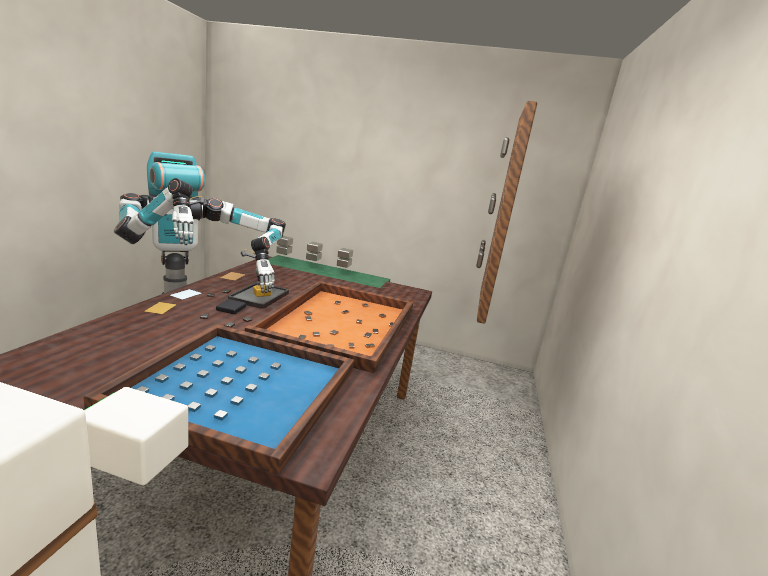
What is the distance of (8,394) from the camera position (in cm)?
58.9

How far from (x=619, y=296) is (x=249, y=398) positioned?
1.637m

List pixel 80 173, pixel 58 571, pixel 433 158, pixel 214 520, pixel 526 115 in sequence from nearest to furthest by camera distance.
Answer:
pixel 58 571
pixel 214 520
pixel 526 115
pixel 80 173
pixel 433 158

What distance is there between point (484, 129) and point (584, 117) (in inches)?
26.99

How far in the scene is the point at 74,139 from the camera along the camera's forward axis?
2.571 m

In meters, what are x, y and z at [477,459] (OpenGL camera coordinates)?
(0.536, -0.983, -2.377)

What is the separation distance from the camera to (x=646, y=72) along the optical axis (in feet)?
7.257

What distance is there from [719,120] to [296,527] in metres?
1.794

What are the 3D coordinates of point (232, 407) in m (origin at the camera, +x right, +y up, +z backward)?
(-0.454, -0.358, -1.245)

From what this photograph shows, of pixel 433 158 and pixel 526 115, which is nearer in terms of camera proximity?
pixel 526 115

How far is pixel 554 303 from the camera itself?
326.7 centimetres

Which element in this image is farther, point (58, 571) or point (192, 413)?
point (192, 413)

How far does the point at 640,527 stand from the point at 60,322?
330.8 cm

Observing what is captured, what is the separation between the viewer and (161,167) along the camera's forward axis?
2.014 metres

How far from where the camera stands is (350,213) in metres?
3.545

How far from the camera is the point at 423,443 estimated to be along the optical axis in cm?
244.3

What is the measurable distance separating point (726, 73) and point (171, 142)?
3478mm

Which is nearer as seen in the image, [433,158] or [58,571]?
[58,571]

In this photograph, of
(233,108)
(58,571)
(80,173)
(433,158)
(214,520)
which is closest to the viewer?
(58,571)

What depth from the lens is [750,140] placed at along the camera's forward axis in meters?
1.151

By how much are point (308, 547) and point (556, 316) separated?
251.3 cm

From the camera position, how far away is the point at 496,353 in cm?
354.8

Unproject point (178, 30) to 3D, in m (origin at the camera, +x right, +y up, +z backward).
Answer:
(-1.567, 1.963, -3.163)
